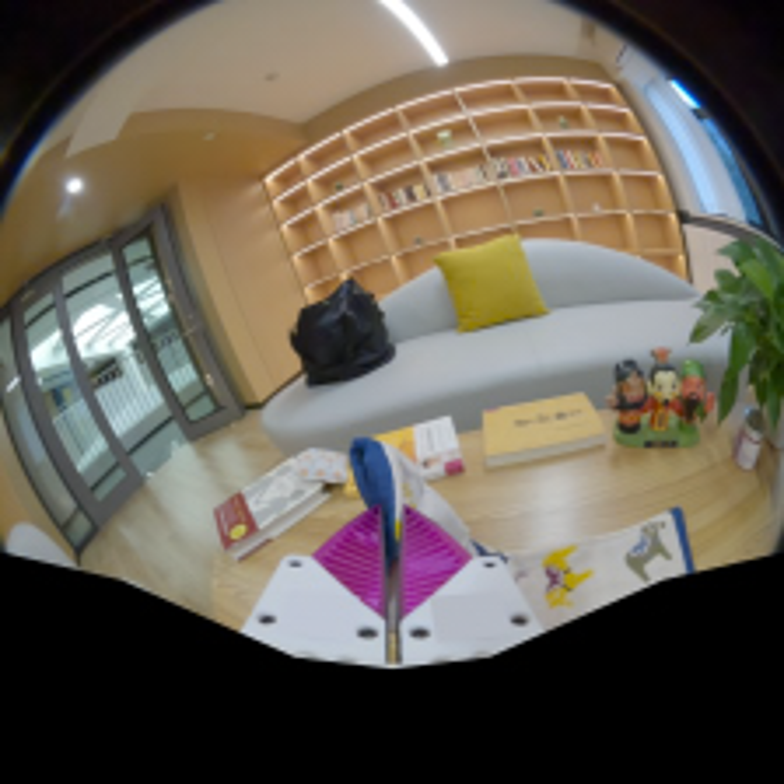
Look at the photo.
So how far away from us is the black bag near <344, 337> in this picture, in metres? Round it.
1.09

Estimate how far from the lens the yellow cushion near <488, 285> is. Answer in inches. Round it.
47

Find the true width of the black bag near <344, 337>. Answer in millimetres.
348

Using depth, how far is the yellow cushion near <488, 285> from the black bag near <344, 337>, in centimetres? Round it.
63

